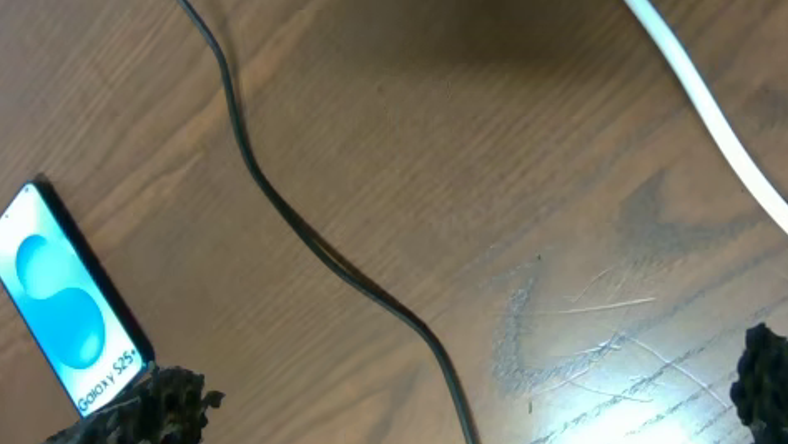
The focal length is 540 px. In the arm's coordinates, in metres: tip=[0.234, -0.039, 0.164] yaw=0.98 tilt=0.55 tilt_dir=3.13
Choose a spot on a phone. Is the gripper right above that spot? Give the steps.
Phone: at (83, 328)
Going straight down, the gripper lands at: (563, 283)
Offset right in the picture ≈ -0.309 m
Offset up in the picture ≈ -0.044 m
Picture right, in the arm's axes = (cos(yaw), sin(yaw)) = (cos(0.98), sin(0.98)) = (0.557, 0.830)
Picture up, in the arm's axes = (-sin(yaw), cos(yaw)) = (-0.830, 0.557)
Move = offset right × picture right + offset up × picture up = -0.309 × (0.557, 0.830) + (-0.044) × (-0.830, 0.557) = (-0.136, -0.281) m
Target = tip + move = (0.234, -0.039) + (-0.136, -0.281) = (0.098, -0.320) m
Distance to move = √((-0.136)² + (-0.281)²) = 0.312 m
Lined up (within 0.02 m)? 0.312 ≥ 0.02, so no
